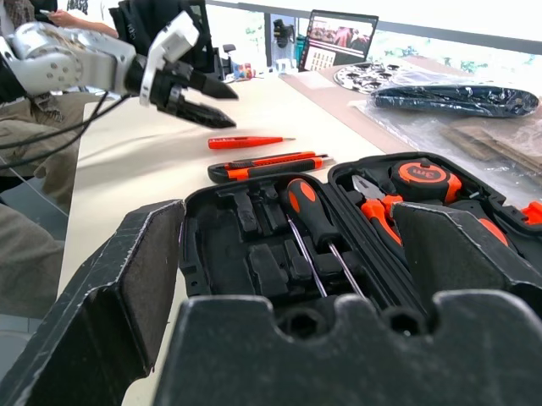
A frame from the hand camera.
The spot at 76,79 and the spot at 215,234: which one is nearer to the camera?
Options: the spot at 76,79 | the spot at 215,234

the spot at 215,234

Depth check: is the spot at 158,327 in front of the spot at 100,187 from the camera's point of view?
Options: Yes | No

Yes

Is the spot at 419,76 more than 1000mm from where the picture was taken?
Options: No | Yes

No

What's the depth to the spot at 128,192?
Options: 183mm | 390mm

390mm

